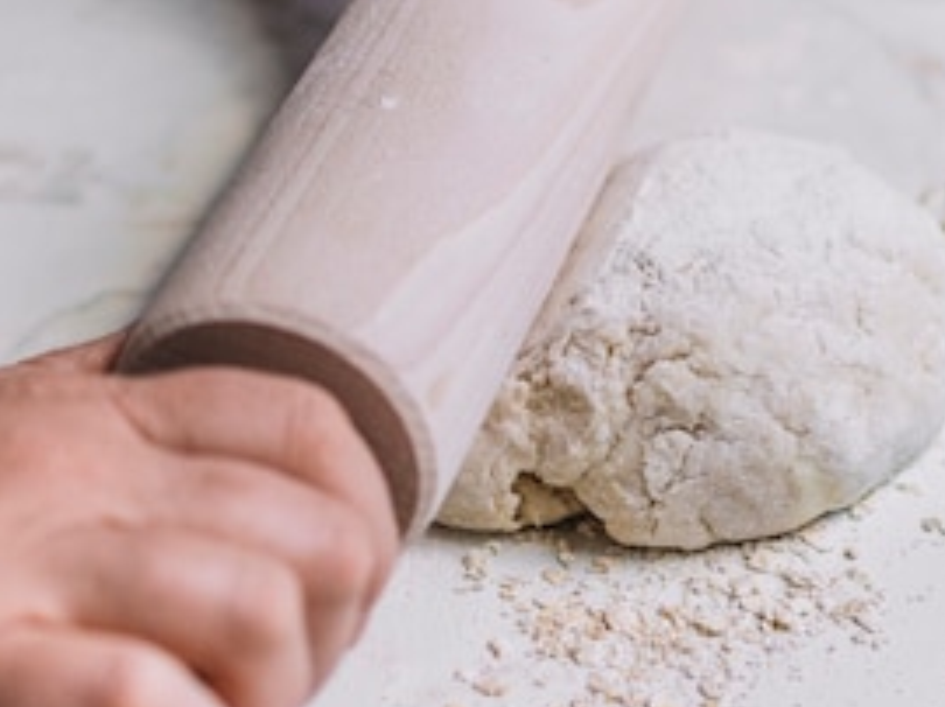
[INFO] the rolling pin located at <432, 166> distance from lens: 87.4 cm
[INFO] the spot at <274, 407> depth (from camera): 81.8 cm
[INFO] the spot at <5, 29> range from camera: 108.1 cm
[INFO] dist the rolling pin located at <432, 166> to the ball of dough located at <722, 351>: 8.6 cm
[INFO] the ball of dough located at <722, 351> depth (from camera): 90.8 cm
